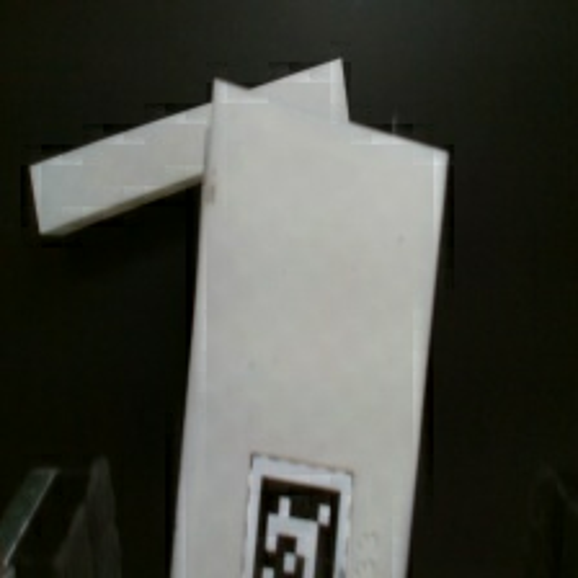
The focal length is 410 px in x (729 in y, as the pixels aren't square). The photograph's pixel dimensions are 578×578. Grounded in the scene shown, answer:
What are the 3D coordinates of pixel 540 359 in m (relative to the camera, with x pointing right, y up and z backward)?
(0.175, -0.030, -0.289)

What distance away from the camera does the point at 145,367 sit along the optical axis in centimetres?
25.0

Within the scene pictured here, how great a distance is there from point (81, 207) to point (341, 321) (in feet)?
0.555

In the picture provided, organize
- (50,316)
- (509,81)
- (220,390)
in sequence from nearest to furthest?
(220,390), (50,316), (509,81)

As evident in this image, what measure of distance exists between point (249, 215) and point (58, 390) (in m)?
0.202

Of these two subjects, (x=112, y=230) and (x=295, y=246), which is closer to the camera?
(x=295, y=246)

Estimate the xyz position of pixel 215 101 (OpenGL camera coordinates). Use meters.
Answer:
(-0.018, 0.023, -0.093)

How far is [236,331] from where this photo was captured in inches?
3.70

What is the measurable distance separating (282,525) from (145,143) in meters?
0.159

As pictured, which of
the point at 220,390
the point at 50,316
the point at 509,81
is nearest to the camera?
the point at 220,390

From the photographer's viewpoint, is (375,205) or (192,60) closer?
(375,205)

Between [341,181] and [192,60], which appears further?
[192,60]

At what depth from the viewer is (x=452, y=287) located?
0.915 ft

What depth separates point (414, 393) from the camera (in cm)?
10.2

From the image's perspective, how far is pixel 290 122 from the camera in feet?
0.307

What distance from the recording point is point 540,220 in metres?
0.286

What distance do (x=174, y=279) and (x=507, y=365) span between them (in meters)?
0.228

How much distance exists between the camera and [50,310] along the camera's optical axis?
240 mm

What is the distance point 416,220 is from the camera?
0.101 m

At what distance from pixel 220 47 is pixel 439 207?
18.3 centimetres

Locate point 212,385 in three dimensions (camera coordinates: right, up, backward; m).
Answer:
(-0.019, -0.013, -0.094)

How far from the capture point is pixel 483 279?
0.282 meters

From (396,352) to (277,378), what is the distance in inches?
1.18
